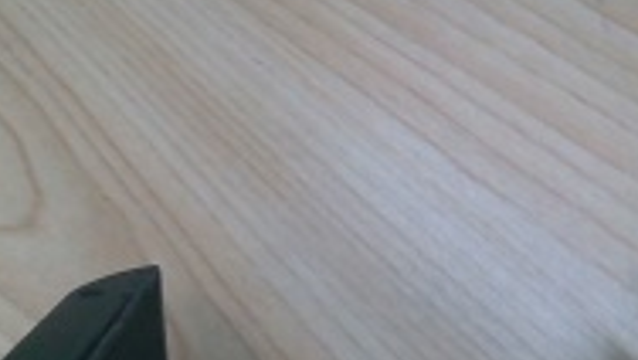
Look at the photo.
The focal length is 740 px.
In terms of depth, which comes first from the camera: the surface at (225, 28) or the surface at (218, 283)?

The surface at (218, 283)

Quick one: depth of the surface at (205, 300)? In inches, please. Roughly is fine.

Around 4 inches

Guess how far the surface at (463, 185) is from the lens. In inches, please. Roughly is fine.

Around 5 inches

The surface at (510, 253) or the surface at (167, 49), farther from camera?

The surface at (167, 49)

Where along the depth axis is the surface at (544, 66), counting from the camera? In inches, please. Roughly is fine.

Around 5 inches

